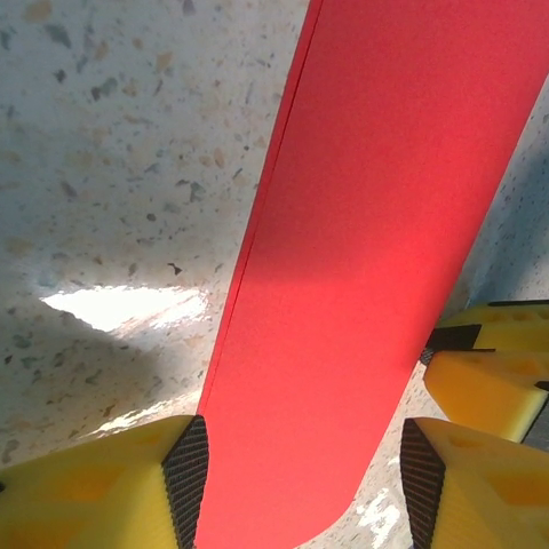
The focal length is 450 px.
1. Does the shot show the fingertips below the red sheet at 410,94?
yes
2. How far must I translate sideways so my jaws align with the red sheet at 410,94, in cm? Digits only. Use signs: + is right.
2.5
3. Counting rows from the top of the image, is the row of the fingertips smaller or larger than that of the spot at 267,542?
smaller
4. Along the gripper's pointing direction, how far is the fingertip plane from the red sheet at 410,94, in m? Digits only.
0.049
